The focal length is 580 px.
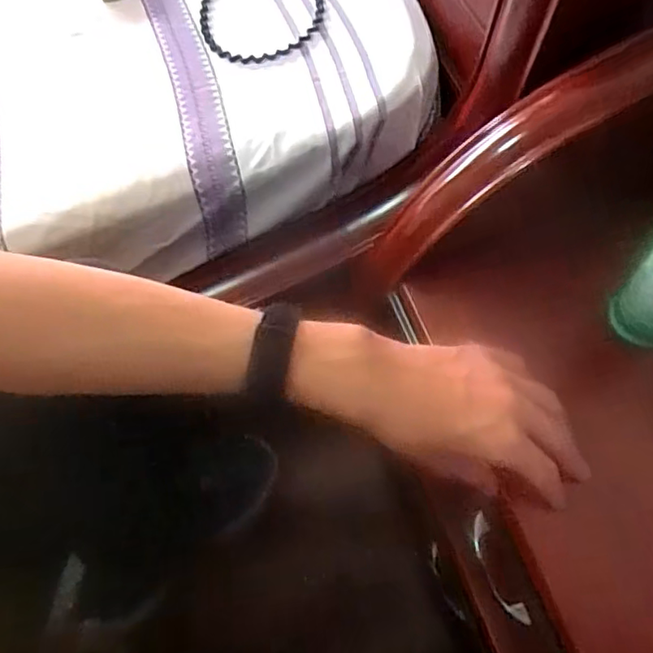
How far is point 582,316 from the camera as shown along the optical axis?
53.2 centimetres

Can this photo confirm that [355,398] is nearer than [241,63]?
Yes

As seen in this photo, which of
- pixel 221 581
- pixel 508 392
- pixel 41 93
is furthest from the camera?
pixel 221 581

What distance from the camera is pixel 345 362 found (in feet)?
1.098

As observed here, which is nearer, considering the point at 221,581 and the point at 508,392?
the point at 508,392

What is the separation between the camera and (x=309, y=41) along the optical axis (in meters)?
0.543

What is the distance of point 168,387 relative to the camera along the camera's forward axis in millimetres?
340

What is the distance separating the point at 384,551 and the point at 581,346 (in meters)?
0.557

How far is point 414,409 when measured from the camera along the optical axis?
33.4 cm

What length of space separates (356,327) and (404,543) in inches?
27.66

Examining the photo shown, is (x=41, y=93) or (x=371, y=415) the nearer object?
(x=371, y=415)

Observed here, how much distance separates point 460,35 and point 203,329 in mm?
576

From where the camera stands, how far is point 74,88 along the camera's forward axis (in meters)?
0.645

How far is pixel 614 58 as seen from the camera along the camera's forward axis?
1.245ft

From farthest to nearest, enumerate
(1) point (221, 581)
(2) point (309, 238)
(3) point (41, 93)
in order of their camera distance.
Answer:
(1) point (221, 581), (3) point (41, 93), (2) point (309, 238)

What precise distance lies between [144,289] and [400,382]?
154 millimetres

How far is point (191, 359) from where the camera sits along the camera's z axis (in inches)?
12.95

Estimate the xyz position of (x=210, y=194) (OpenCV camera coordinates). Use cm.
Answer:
(-10.1, -11.6, 51.2)

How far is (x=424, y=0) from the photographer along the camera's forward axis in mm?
684

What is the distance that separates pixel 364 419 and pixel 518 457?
9.4 cm

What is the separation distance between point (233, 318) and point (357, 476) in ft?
2.169

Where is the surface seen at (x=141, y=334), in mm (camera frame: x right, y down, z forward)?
(-100, 4, 321)

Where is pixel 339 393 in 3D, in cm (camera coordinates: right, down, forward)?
(0.8, 3.8, 33.0)
